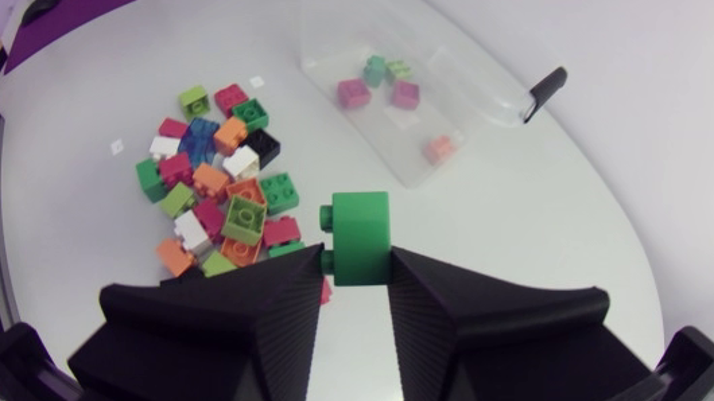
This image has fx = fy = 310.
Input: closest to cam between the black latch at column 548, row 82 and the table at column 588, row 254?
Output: the black latch
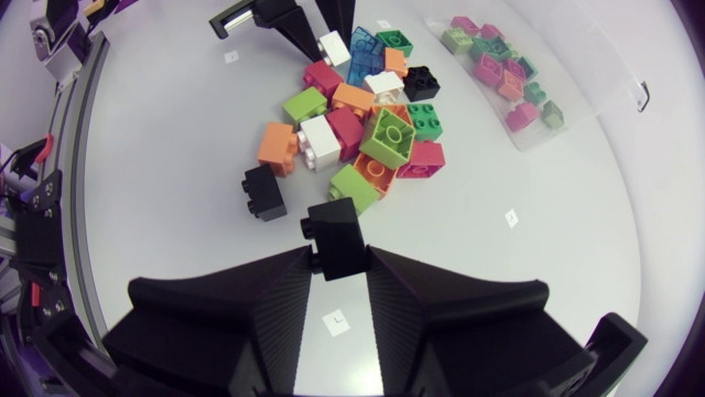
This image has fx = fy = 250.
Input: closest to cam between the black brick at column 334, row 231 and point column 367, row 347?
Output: the black brick at column 334, row 231
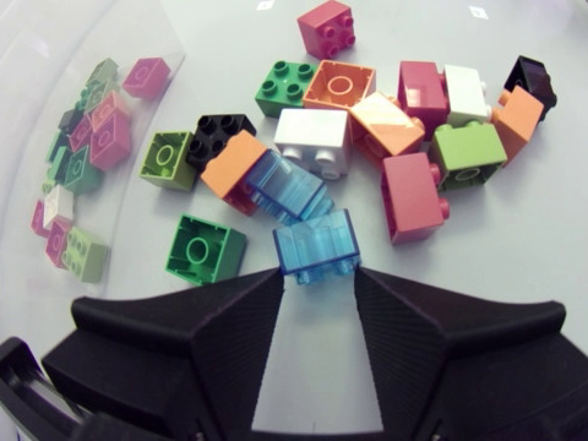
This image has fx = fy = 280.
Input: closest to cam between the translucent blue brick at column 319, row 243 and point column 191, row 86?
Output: the translucent blue brick at column 319, row 243
